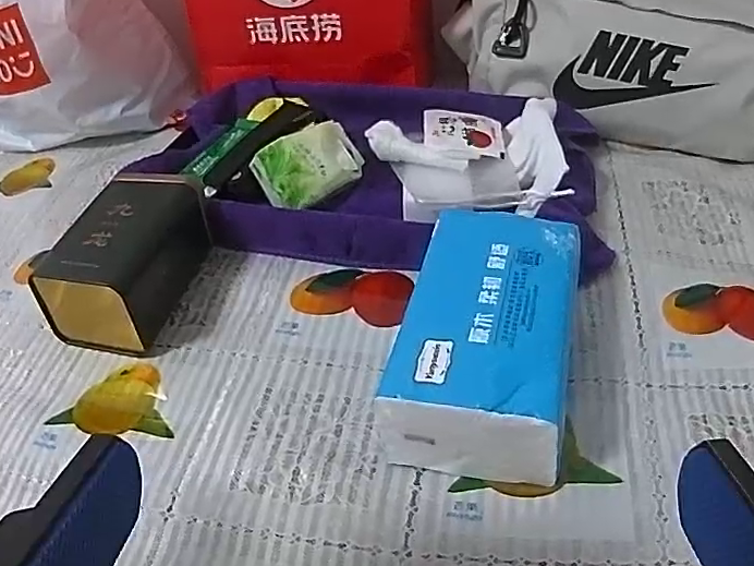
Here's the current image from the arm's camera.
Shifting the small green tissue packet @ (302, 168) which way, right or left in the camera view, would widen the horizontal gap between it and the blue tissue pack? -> Left
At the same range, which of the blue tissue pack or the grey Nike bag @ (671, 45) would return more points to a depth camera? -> The grey Nike bag
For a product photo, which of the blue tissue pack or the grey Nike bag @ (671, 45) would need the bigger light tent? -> The grey Nike bag
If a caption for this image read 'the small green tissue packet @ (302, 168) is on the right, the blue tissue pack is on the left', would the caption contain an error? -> Yes
